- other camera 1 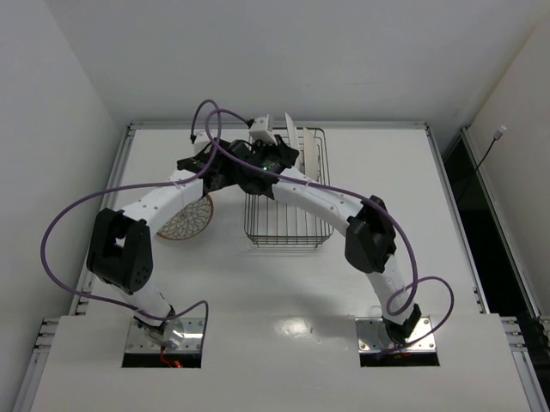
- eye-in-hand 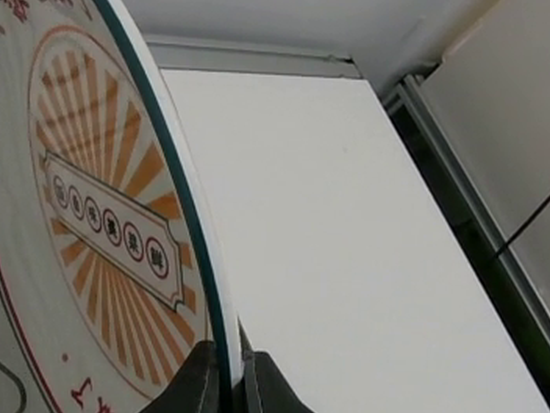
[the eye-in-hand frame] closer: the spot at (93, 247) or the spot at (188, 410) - the spot at (188, 410)
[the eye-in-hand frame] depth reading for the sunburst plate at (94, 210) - 192 millimetres
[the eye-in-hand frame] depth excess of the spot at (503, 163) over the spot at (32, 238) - 628 millimetres
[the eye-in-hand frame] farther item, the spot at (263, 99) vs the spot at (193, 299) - the spot at (263, 99)
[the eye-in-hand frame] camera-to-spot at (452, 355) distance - 571 millimetres
